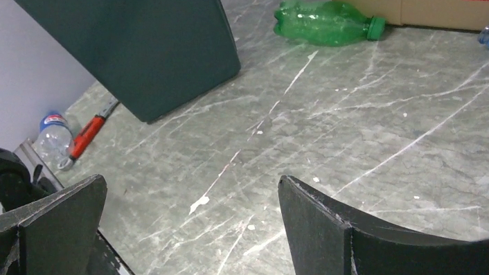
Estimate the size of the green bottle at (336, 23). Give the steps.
True size ≈ 15.3 cm
Opposite edges: (278, 21), (384, 26)
Apparent size = √((384 - 278)² + (26 - 21)²) = 106 px
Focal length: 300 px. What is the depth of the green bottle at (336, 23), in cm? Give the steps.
Distance = focal length · true size / apparent size = 300 · 15.3 / 106 = 43.3 cm
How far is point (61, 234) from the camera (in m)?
0.10
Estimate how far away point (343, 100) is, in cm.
40.4
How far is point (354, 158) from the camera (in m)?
0.35
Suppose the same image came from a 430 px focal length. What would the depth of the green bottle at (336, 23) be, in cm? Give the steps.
Distance = focal length · true size / apparent size = 430 · 15.3 / 106 = 62.1 cm
